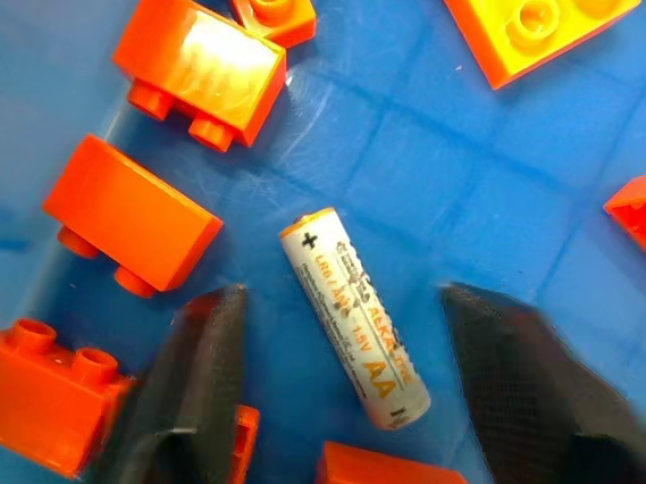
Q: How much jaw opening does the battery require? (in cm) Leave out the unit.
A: 1.4
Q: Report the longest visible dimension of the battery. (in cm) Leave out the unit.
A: 5.3
